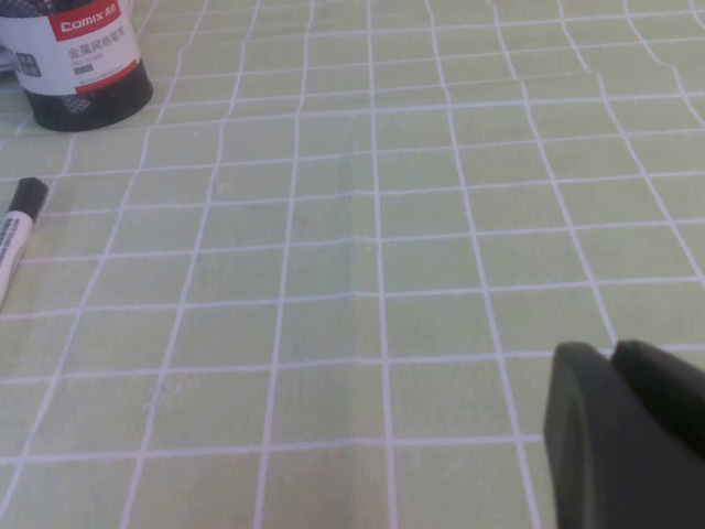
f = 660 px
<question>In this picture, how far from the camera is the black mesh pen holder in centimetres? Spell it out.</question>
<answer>Forty-one centimetres.</answer>
